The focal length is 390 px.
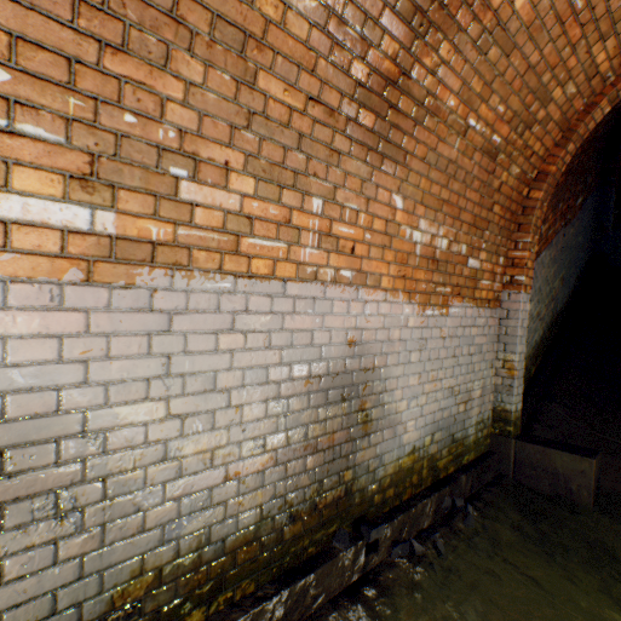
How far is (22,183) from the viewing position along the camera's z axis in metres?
1.24

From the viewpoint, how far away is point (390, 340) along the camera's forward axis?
280 cm

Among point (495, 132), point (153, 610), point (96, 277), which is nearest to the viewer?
point (96, 277)

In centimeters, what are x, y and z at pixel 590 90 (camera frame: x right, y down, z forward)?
(255, -200, 360)

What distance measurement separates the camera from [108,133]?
4.59 ft

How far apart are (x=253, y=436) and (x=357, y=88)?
6.42 feet

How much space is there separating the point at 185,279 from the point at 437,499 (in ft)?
9.28

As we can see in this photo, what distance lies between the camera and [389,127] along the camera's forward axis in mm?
2436

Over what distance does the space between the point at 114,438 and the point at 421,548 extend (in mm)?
2364

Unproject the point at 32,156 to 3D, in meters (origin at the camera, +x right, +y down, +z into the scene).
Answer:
(-0.90, -0.49, 1.25)

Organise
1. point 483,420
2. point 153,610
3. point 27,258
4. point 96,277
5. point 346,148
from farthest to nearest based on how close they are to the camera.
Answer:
point 483,420, point 346,148, point 153,610, point 96,277, point 27,258

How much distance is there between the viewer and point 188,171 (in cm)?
162

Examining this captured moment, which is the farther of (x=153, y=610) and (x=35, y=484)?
(x=153, y=610)

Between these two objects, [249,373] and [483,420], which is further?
[483,420]

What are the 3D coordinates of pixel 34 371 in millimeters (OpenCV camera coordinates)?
(-934, 207, 1299)

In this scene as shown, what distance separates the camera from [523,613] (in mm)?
2615

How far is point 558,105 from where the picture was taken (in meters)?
3.53

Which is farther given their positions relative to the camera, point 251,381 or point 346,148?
point 346,148

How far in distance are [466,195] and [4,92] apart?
10.3 ft

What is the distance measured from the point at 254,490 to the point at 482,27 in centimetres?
309

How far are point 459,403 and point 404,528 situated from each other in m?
1.31

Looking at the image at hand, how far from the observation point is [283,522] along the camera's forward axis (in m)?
2.15

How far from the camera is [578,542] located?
11.4 feet
